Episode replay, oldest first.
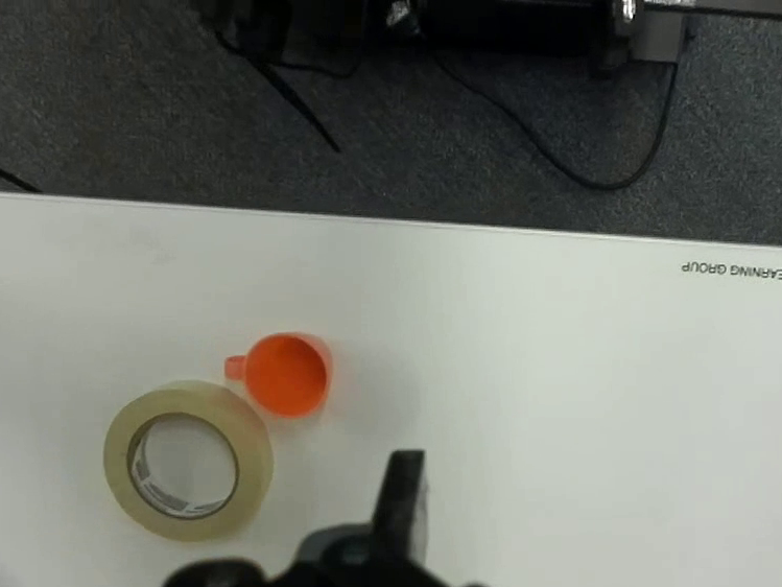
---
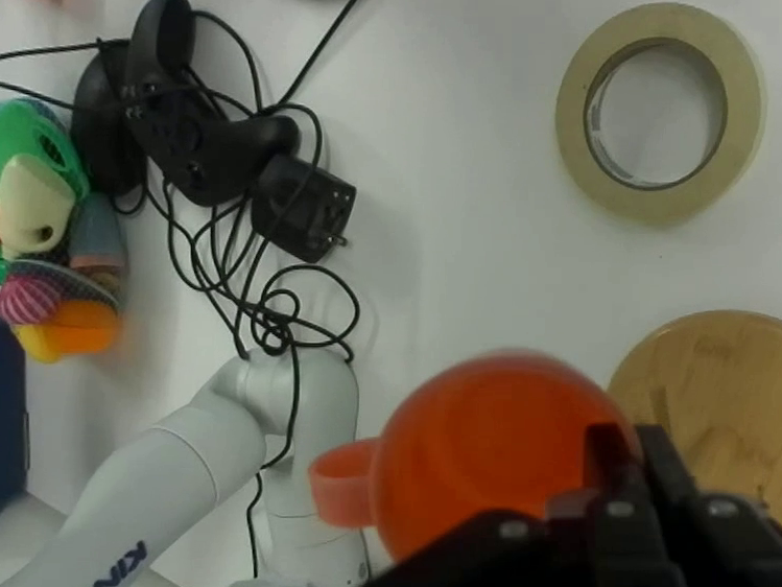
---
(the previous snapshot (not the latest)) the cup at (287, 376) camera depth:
53.6 centimeters
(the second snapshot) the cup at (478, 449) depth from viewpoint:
17.5 centimeters
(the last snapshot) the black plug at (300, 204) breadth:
6.7 centimeters
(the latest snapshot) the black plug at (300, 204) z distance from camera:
51.8 centimeters
